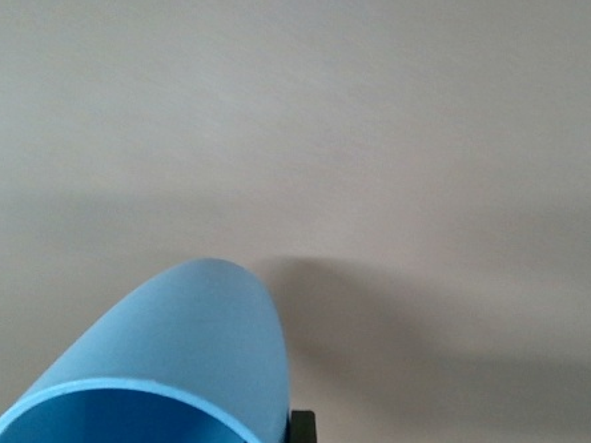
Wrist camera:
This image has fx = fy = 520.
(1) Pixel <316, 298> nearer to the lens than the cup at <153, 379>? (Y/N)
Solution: N
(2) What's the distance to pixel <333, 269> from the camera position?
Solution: 25.5 cm
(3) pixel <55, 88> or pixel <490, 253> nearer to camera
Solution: pixel <490, 253>
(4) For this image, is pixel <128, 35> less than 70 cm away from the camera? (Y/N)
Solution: Y
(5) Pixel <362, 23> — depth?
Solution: 23.6 cm
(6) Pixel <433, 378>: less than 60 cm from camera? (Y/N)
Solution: Y
